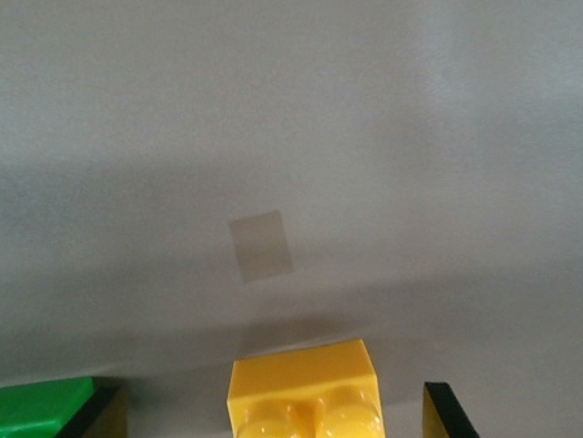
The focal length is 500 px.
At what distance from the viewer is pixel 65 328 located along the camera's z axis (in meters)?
0.241

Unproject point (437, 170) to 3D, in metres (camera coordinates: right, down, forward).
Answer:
(0.070, -0.023, 0.236)

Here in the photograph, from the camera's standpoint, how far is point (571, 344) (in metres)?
0.252

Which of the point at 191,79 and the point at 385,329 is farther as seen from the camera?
the point at 385,329

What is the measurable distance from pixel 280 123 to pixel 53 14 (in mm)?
110

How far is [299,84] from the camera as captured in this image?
0.228 metres

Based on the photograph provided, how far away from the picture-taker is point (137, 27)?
22.2 centimetres

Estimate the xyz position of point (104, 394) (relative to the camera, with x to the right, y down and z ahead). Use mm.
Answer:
(-53, 50, 145)

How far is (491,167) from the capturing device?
0.779 feet

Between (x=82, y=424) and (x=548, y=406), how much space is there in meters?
0.230

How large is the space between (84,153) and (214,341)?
0.349ft

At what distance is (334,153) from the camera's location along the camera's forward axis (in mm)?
233

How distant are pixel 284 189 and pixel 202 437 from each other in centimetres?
12.9

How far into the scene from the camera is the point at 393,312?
0.246 metres

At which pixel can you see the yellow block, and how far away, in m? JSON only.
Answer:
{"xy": [305, 408], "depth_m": 0.213}

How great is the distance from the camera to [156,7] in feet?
0.724
